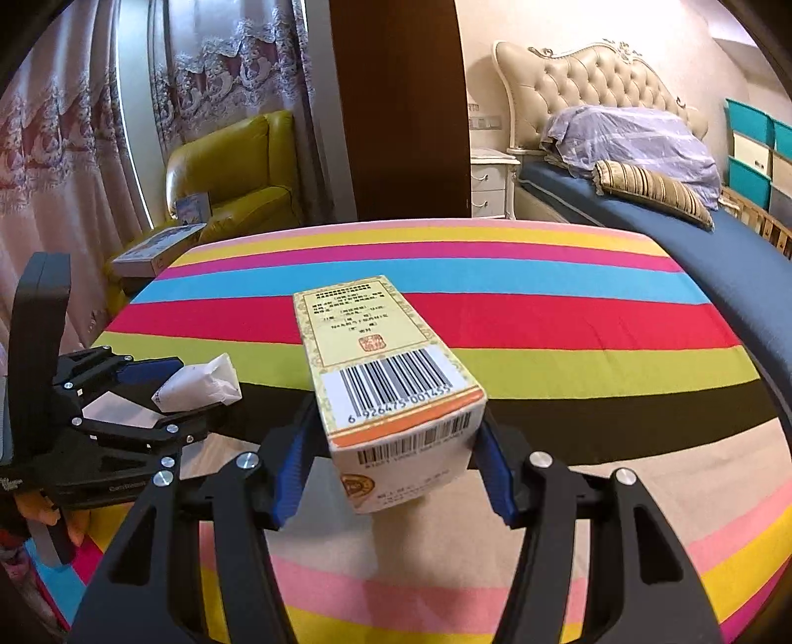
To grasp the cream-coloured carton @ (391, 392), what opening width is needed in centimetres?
approx. 5.0 centimeters
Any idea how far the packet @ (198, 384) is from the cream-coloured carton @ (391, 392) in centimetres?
approx. 14.6 centimeters
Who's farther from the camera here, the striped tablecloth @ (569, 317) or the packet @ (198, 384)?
the striped tablecloth
